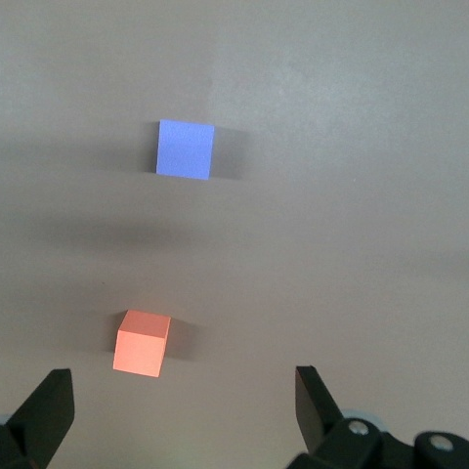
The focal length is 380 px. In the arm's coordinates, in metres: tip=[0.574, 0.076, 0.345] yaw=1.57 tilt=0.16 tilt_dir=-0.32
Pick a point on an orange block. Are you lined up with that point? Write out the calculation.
Orange block: at (143, 332)
Spot straight below the gripper: (211, 211)
Offset right in the image: about -0.088 m
Offset up in the image: about -0.148 m
Image right, in the arm's axes = (cos(yaw), sin(yaw)) = (cos(1.57), sin(1.57)) = (0.001, 1.000)
Image up, in the arm's axes = (-sin(yaw), cos(yaw)) = (-1.000, 0.001)
Move = offset right * image right + offset up * image up = -0.088 * (0.001, 1.000) + (-0.148) * (-1.000, 0.001) = (0.148, -0.088) m
Goal = tip + move = (0.574, 0.076) + (0.148, -0.088) = (0.722, -0.012) m
Length of the move = sqrt(0.148^2 + (-0.088)^2) = 0.172 m
Lined up (within 0.02 m)? 0.172 >= 0.02, so no
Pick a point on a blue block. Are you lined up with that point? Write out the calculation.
Blue block: at (186, 144)
Spot straight below the gripper: (211, 211)
Offset right in the image: about -0.025 m
Offset up in the image: about 0.088 m
Image right, in the arm's axes = (cos(yaw), sin(yaw)) = (cos(1.57), sin(1.57)) = (0.001, 1.000)
Image up, in the arm's axes = (-sin(yaw), cos(yaw)) = (-1.000, 0.001)
Move = offset right * image right + offset up * image up = -0.025 * (0.001, 1.000) + 0.088 * (-1.000, 0.001) = (-0.088, -0.025) m
Goal = tip + move = (0.574, 0.076) + (-0.088, -0.025) = (0.486, 0.051) m
Length of the move = sqrt((-0.088)^2 + (-0.025)^2) = 0.091 m
Lined up (within 0.02 m)? 0.091 >= 0.02, so no
